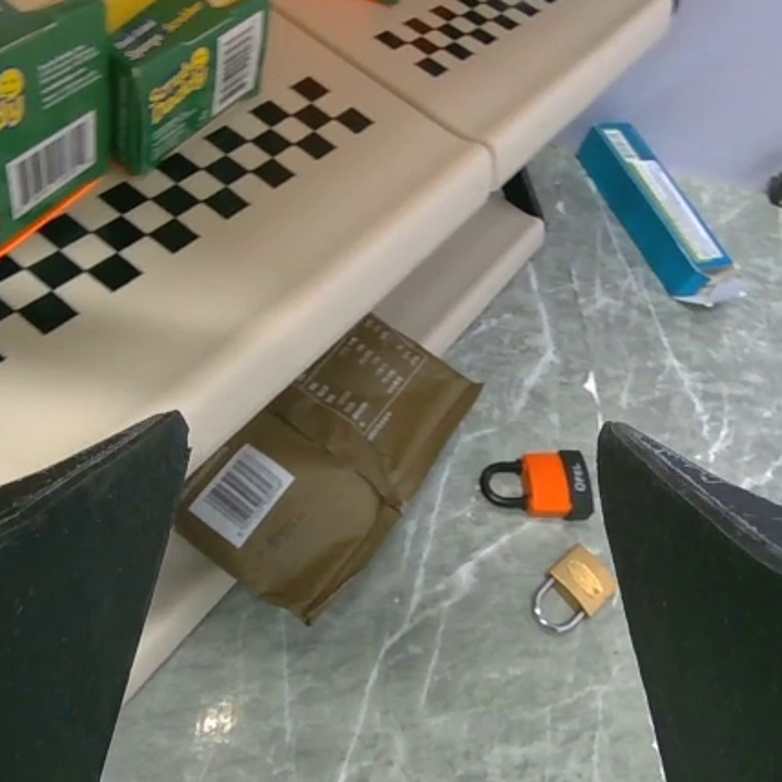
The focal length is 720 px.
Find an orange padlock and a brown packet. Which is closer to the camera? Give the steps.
Orange padlock: at (545, 483), depth ≈ 46.6 cm
Brown packet: at (321, 483), depth ≈ 39.0 cm
Depths: 39.0 < 46.6
Closer: brown packet
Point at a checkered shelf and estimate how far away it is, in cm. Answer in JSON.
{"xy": [294, 163], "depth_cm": 27.4}
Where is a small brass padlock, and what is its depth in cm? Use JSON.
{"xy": [576, 584], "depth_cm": 44.1}
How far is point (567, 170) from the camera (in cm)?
69.9
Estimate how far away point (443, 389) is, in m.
0.458
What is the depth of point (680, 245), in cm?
61.8
